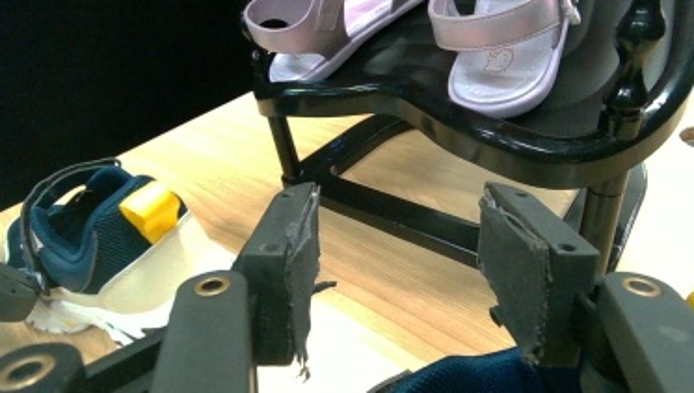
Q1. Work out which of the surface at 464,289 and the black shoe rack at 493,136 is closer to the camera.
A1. The black shoe rack at 493,136

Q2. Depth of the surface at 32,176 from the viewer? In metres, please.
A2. Around 1.018 m

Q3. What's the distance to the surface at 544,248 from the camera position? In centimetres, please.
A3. Around 7.4 cm

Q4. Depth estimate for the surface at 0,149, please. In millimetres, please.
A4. Around 964 mm

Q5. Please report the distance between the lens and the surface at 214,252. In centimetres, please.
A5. Around 31.8 cm

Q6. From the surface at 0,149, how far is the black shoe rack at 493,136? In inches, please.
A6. Around 46.0 in

